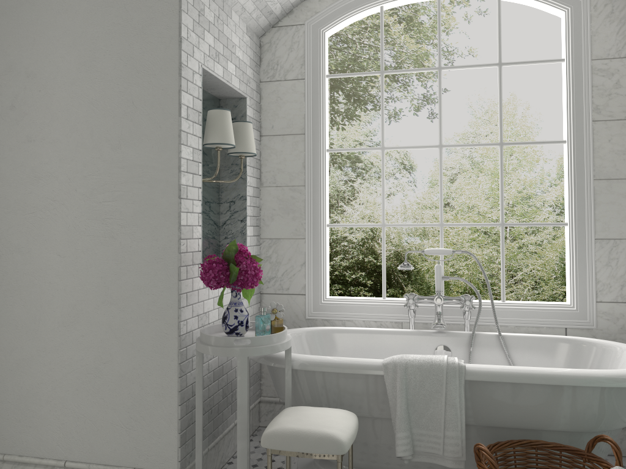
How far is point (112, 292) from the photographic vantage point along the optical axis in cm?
272

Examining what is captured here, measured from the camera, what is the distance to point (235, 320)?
2543 millimetres

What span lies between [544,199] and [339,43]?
13.4 feet

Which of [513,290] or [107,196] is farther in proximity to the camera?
[513,290]

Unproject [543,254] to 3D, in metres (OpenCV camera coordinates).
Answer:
(3.46, 0.65, 8.15)

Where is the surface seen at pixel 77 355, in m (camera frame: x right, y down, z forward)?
(-1.20, 0.73, 2.75)

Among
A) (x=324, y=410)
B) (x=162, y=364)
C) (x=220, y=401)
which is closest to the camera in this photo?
(x=324, y=410)

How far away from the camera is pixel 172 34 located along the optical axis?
8.81 ft

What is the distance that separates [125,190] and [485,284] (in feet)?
22.2

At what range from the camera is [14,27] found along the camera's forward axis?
2894mm

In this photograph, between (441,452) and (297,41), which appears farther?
(297,41)

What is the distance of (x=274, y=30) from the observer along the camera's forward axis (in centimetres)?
384

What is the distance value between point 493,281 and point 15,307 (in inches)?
275

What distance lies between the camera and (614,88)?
10.9 feet

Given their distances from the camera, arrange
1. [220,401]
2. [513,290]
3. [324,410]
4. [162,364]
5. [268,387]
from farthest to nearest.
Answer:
[513,290], [268,387], [220,401], [162,364], [324,410]

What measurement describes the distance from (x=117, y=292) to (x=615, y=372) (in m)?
2.34

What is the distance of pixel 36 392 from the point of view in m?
2.80

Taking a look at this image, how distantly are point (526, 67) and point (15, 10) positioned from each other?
24.1 feet

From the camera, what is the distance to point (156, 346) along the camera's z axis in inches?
105

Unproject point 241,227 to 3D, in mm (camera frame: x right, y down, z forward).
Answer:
(-468, 103, 3556)

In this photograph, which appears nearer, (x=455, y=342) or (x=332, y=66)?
(x=455, y=342)

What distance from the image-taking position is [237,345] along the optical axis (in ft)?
7.78

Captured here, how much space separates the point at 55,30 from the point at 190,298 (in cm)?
157
